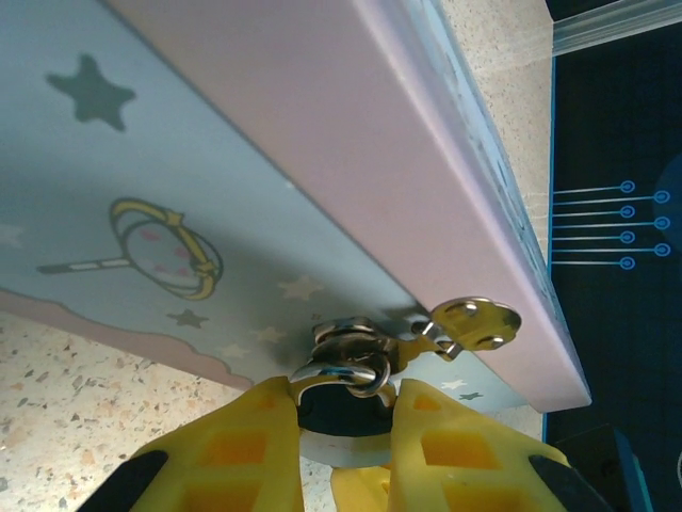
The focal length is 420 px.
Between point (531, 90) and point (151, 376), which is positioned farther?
point (531, 90)

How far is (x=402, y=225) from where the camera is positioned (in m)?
0.051

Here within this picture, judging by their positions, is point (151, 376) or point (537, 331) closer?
point (537, 331)

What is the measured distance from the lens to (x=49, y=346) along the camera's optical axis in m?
0.112

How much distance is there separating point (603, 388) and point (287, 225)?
2.181 ft

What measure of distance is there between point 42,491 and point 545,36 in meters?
0.703

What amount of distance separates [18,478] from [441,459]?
11.0 cm

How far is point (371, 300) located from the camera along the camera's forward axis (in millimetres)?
65

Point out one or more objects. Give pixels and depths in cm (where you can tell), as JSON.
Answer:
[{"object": "padlock", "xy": [340, 415], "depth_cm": 7.8}, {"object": "pale blue tin", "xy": [160, 192]}]

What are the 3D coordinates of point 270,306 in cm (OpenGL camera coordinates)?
(-1.2, -0.8, -6.8)

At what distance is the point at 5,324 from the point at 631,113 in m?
0.747

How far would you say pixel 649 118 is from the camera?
0.586 metres

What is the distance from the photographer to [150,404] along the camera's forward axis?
134 mm

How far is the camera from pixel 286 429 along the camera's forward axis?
0.071 meters

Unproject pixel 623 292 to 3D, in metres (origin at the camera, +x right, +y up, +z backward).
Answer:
(0.394, -0.052, -0.572)

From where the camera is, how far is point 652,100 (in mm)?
586

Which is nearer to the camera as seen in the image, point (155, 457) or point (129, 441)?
point (155, 457)

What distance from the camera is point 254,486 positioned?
0.057 metres
